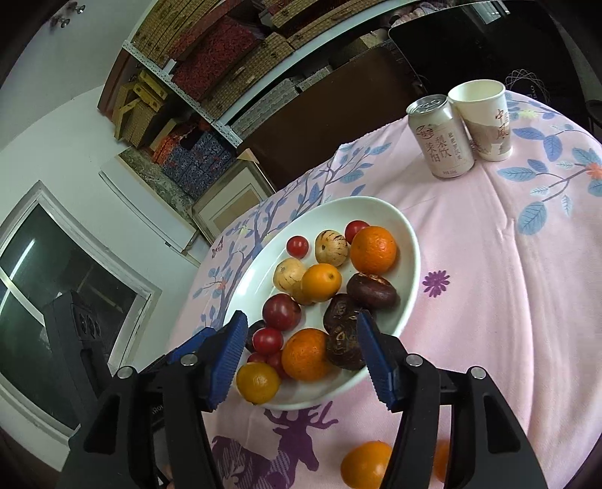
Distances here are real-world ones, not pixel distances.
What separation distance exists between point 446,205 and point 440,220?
0.022m

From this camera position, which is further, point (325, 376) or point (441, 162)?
point (441, 162)

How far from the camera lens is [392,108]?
2.530ft

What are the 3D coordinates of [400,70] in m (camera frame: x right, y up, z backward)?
(0.392, 0.748, -0.644)

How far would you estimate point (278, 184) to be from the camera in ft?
3.837

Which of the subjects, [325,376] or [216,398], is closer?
[216,398]

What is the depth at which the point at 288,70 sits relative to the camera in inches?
33.31

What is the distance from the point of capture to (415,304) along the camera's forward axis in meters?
0.176

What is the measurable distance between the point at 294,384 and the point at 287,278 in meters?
0.117

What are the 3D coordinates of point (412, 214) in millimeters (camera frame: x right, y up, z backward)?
(123, 47, -236)

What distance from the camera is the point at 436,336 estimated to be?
147mm

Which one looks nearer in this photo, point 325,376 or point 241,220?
point 325,376

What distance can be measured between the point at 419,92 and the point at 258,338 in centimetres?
103.3

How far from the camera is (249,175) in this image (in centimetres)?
112.5

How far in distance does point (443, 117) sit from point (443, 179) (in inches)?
3.21

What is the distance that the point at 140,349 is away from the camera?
987 millimetres

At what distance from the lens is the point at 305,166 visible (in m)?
1.071

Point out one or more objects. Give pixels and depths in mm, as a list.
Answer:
- dark fruit (344, 348): 142 mm
